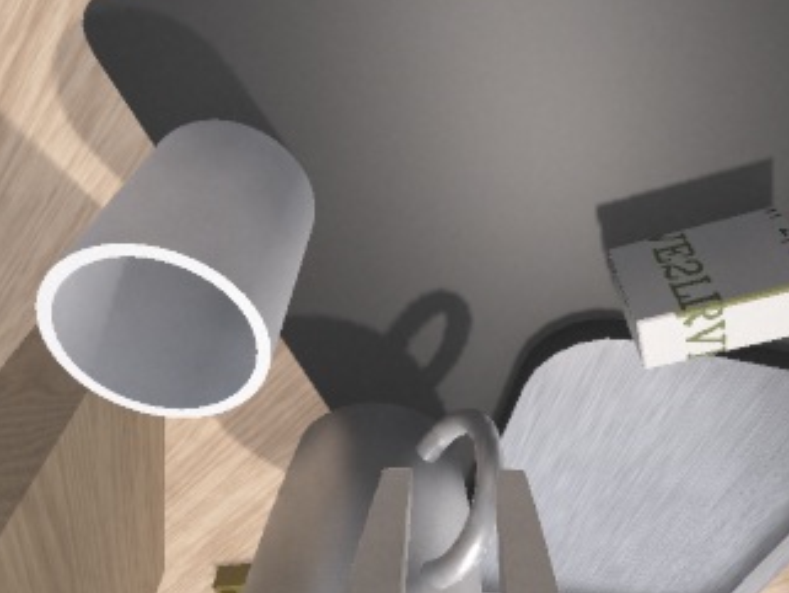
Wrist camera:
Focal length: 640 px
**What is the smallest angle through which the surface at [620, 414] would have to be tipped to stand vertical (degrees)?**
Approximately 90°

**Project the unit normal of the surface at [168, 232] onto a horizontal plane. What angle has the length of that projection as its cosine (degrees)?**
Approximately 0°

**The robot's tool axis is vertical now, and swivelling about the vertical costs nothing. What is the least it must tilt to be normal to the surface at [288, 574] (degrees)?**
Approximately 87°

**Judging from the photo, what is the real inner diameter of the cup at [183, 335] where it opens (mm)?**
Approximately 50 mm

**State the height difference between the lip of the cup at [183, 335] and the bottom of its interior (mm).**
Approximately 72 mm

